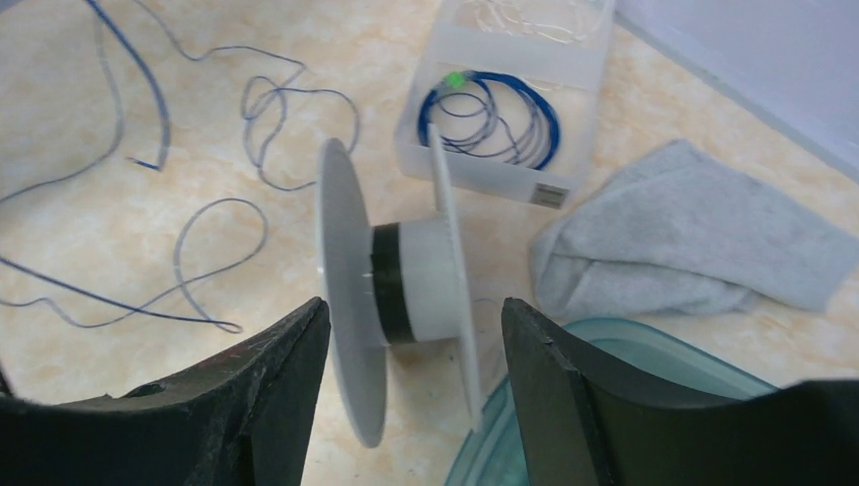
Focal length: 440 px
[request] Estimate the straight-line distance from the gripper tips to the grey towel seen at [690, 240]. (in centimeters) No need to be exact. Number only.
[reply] 30
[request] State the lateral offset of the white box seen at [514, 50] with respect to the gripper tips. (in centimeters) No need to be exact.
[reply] right by 9
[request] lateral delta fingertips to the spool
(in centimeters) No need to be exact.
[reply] left by 2
